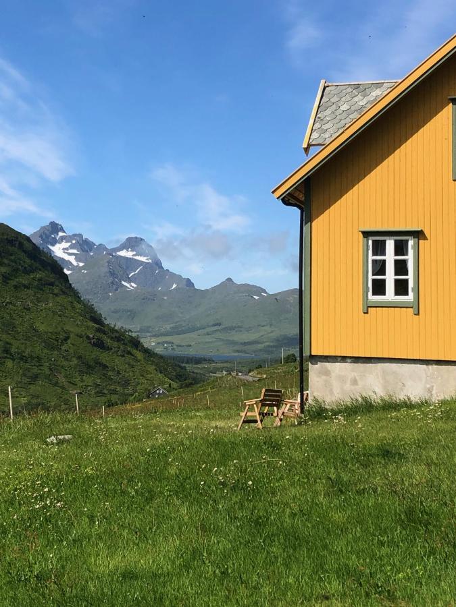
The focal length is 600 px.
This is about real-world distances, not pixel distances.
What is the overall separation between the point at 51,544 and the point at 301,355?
39.9 ft

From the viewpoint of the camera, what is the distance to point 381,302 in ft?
59.2

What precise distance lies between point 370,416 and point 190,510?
27.4ft

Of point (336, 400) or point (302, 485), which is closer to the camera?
point (302, 485)

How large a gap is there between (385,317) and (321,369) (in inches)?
99.3

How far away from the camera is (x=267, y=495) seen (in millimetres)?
8609

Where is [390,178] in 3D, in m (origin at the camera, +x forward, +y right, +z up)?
(18.19, 4.91, 3.78)

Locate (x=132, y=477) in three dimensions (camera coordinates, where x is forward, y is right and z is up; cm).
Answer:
(1015, -160, -293)

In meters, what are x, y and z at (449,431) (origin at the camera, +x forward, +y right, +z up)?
(11.89, 4.37, -2.54)

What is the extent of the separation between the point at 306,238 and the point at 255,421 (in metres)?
5.91

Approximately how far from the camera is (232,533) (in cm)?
743

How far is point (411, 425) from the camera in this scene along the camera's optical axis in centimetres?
1296

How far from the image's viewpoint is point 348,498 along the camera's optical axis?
8.14 meters

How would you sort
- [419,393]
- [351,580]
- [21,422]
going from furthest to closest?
[21,422] > [419,393] > [351,580]

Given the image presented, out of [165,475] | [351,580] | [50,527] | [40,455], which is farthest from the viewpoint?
[40,455]

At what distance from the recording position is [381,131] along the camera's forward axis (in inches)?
721

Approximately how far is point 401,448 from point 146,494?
177 inches

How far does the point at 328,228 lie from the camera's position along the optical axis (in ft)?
62.0

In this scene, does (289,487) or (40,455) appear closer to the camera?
(289,487)

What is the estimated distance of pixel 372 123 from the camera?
59.4 ft

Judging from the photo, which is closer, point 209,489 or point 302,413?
point 209,489

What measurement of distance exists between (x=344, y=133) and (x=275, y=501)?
1266cm

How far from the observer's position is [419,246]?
17.9m
